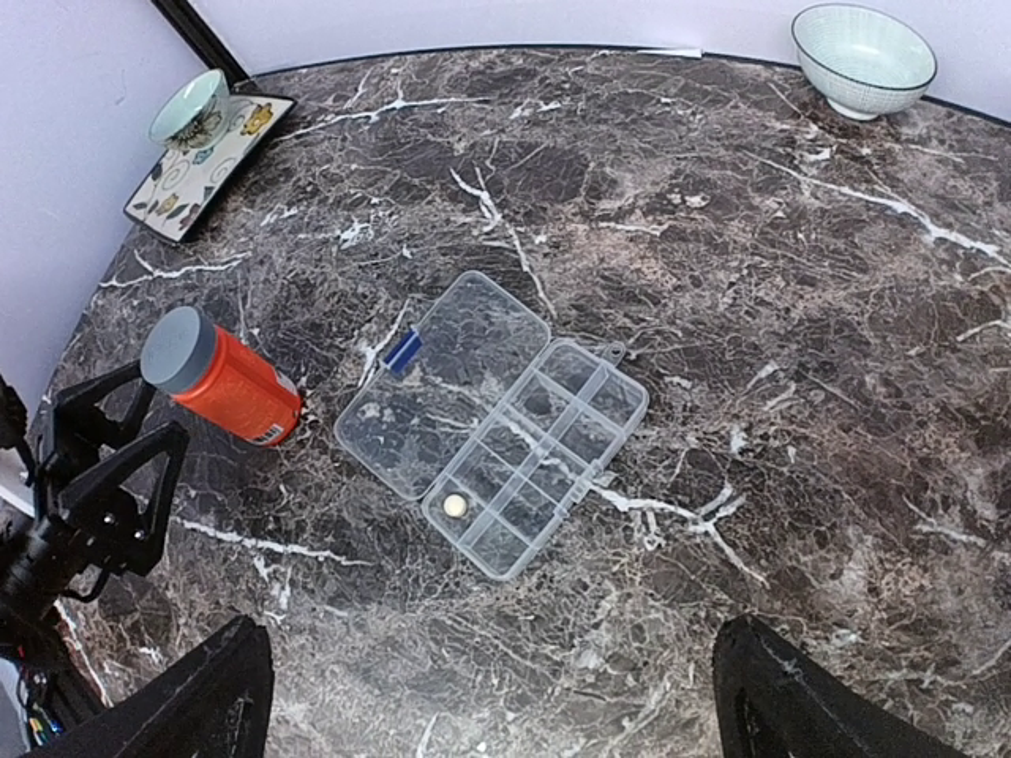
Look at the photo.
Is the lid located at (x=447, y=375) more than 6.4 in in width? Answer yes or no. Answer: no
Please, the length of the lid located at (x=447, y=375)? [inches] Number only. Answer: 5.6
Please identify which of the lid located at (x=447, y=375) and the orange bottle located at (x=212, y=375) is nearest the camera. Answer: orange bottle
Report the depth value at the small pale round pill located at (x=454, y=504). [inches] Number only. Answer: 11.7
